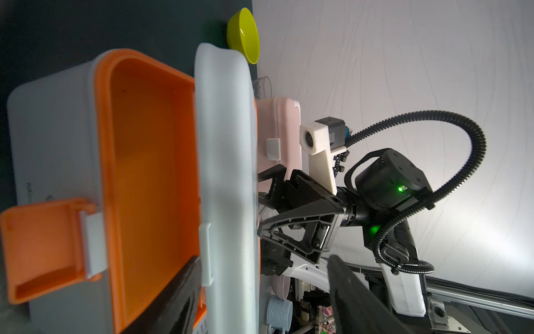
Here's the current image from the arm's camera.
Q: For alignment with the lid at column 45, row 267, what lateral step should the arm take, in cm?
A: Roughly 11.0cm left for the lid at column 45, row 267.
